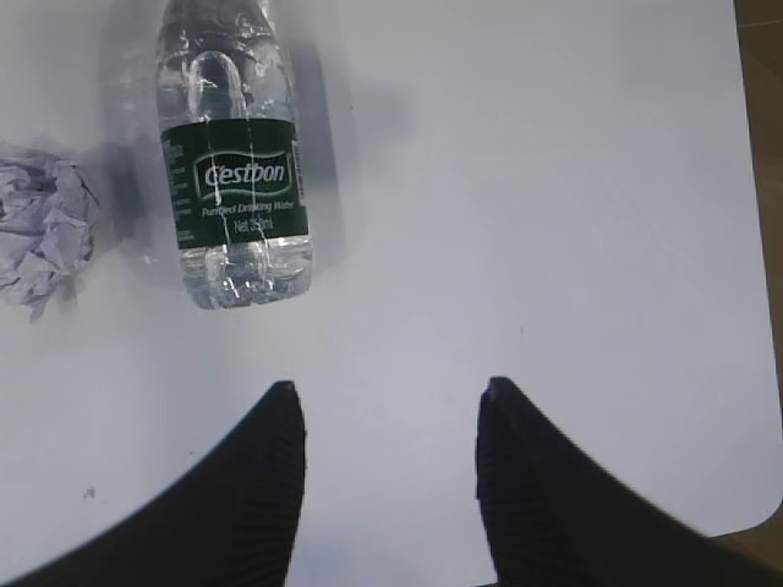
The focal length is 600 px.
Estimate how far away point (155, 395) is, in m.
0.324
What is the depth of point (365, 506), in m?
0.338
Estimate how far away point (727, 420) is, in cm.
34.9
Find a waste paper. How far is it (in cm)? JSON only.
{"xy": [43, 232], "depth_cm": 26.5}
